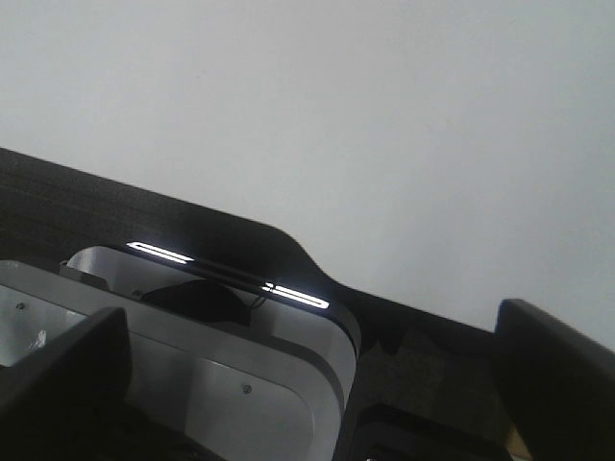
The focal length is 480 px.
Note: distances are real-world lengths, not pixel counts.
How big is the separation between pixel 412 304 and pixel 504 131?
12.3cm

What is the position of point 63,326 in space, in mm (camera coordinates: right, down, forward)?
(-265, 122, 527)

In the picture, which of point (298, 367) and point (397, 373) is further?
point (397, 373)

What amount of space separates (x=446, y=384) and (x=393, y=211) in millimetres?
946

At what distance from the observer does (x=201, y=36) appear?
0.334 metres

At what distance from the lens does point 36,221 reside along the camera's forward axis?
1.313 meters

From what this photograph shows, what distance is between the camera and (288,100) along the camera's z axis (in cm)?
32.4

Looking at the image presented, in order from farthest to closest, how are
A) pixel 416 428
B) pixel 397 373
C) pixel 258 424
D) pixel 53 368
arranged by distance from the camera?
pixel 397 373 → pixel 258 424 → pixel 416 428 → pixel 53 368

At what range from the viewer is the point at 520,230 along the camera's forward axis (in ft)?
0.973

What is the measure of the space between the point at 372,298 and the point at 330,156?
0.098m

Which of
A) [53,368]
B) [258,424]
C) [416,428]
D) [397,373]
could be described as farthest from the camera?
[397,373]

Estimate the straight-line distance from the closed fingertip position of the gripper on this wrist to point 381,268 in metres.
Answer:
0.199

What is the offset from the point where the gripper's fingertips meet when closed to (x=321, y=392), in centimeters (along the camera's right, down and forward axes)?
(1.5, 16.3, 40.4)

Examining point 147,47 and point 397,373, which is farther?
point 397,373

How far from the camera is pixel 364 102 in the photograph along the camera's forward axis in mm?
315

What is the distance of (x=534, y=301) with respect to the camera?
294 mm

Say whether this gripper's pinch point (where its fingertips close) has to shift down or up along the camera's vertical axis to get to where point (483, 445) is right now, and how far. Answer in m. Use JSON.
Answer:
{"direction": "down", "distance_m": 0.109}

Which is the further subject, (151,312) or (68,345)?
(151,312)

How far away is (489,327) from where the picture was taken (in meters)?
0.301

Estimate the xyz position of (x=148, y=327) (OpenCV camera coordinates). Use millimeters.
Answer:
(-173, 124, 526)

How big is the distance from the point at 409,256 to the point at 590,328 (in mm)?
111

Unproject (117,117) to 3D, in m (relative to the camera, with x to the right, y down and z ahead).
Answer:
(-0.137, -0.069, 0.348)

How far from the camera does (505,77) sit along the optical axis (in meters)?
0.297

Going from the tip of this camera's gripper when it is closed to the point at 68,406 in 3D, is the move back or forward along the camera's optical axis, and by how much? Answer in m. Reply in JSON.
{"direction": "back", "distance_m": 0.028}

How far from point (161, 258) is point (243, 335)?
313mm

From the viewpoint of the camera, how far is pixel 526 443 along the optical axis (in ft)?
0.352

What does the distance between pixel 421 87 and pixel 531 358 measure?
23.5 centimetres
